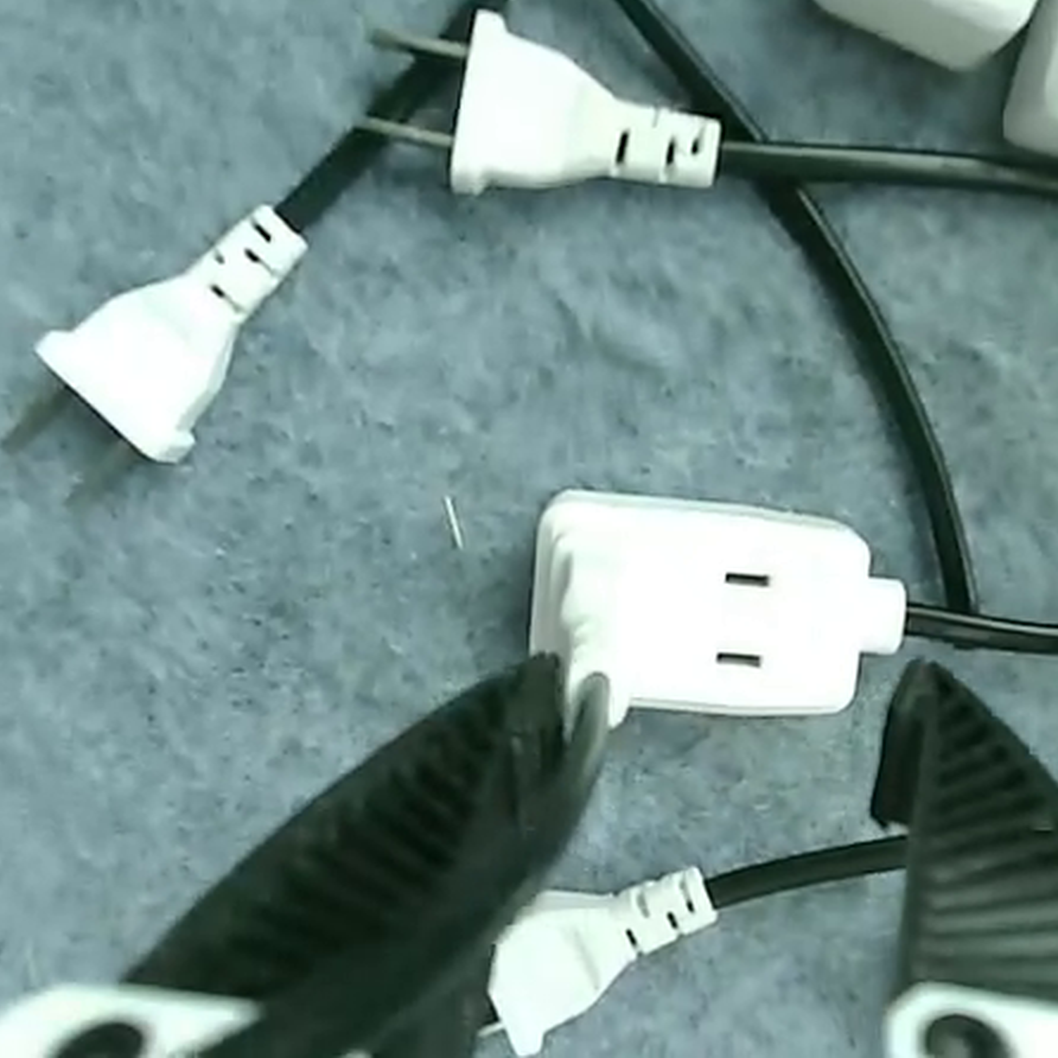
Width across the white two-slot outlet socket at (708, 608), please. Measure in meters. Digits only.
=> 0.031
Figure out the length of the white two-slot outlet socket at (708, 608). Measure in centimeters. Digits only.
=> 5.7
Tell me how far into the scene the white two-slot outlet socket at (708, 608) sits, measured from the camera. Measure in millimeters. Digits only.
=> 156
